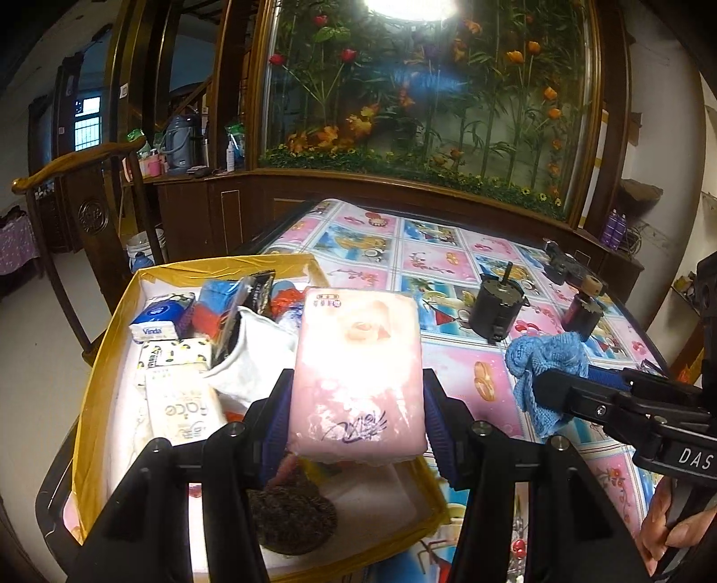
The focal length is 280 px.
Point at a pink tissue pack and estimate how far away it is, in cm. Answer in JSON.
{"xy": [357, 391], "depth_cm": 10.2}
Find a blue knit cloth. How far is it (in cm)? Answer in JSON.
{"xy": [529, 355], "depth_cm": 12.3}
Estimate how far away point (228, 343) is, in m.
0.193
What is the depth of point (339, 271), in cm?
41.0
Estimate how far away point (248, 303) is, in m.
0.251
